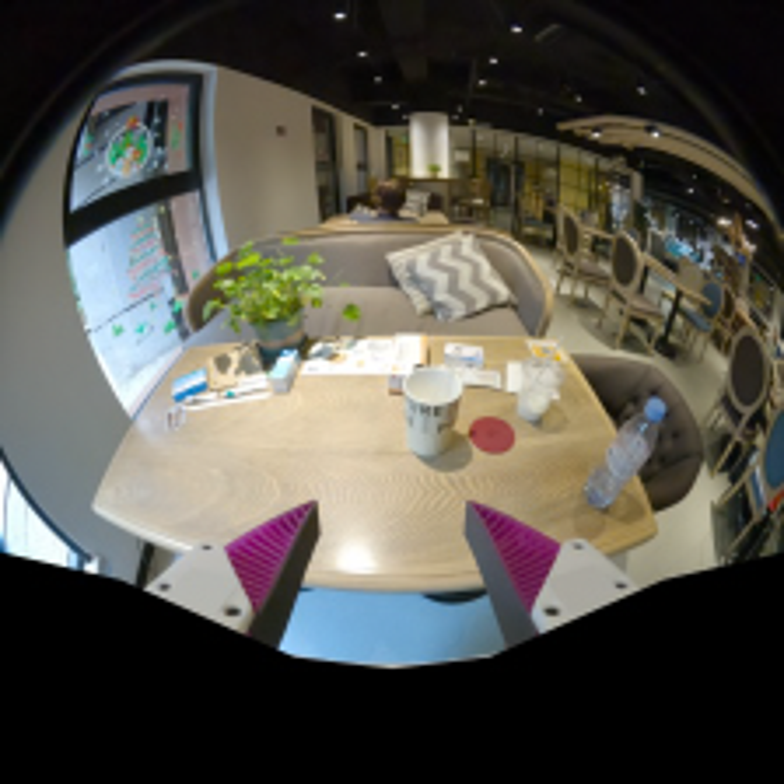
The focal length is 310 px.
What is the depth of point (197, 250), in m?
1.534
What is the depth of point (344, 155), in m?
3.549
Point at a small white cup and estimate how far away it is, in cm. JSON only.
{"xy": [439, 386], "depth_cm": 50.3}
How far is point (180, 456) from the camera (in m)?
0.509
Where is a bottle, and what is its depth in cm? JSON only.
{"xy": [635, 442], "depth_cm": 32.4}
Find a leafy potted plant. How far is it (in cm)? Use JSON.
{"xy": [271, 295], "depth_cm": 62.6}
